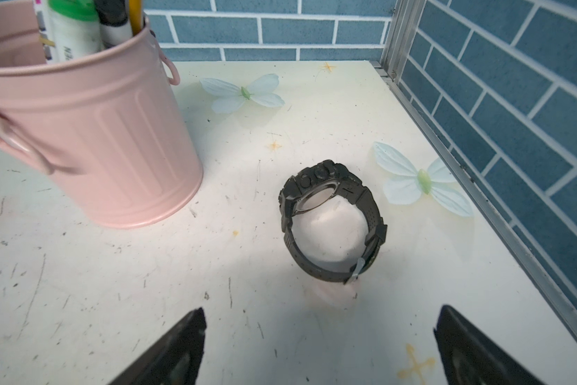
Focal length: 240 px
What is the remaining forward travel for the fingers to reach the pink pencil cup seen at (86, 118) (centimeters)? Leave out the unit.
6.0
Moving forward 7 cm along where it's aimed, does the hand stay short of the chunky black watch seen at (325, 177)? (Y/N)
Y
how much to nudge the hand left or right for the chunky black watch seen at (325, 177)
Report lengths in centimeters. Leave out the unit. Count right as positive.
0.7
Relative to my fingertips, how far to the side is the pink pencil cup seen at (86, 118) (centimeters)? Leave out the unit. Use signs: + is right.
-12.0
What's the image-vertical offset of the chunky black watch seen at (325, 177) from the gripper's line in the wrist camera (centimeters)? Leave out the unit. Positive means down.
-1.3
